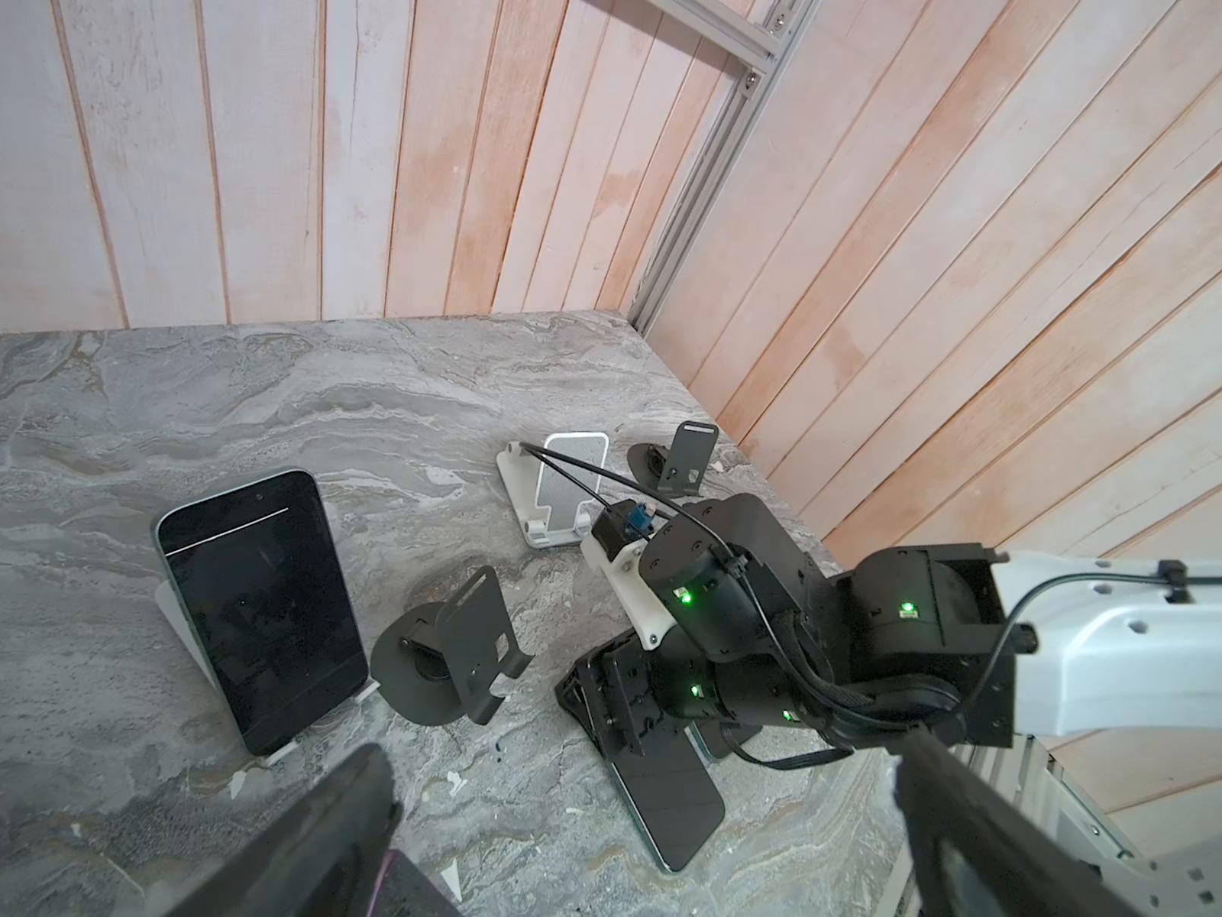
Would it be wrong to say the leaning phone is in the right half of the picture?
yes

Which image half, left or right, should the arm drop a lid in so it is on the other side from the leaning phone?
right

